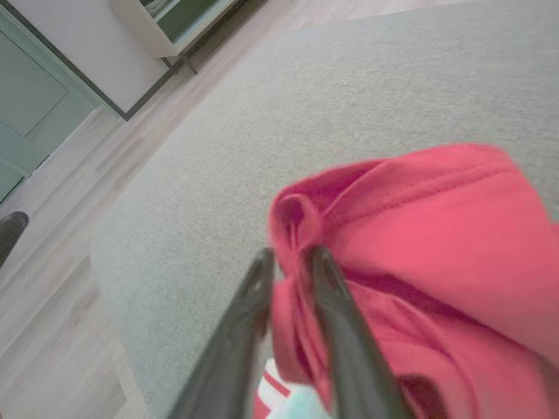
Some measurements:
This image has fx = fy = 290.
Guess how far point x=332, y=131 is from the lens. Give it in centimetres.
25.2 cm

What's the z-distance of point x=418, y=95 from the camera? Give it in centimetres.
22.3 cm

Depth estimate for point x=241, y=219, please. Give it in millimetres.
254 mm

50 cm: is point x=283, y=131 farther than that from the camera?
No

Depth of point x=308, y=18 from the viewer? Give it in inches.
60.4 in

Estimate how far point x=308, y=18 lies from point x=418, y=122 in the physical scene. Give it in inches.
63.8 in

